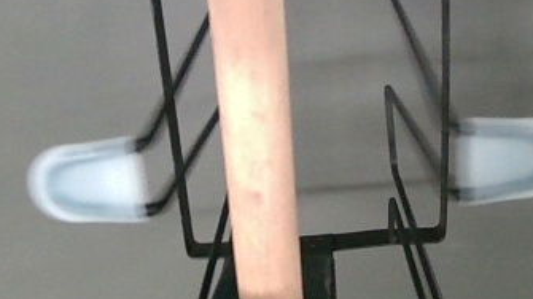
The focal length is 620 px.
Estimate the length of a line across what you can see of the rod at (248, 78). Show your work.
Actual span ≈ 1.2 cm
Opposite edges: (216, 80), (288, 76)
Span in the image = √((288 − 216)² + (80 − 76)²) = 72 px
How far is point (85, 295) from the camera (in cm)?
46.9
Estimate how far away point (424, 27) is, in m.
0.39
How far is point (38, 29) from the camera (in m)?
0.40
